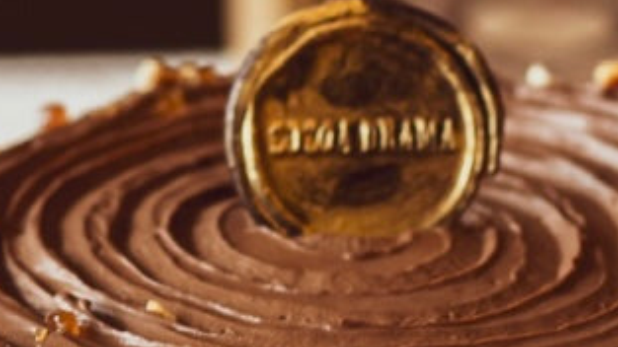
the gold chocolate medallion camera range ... 95.5 cm
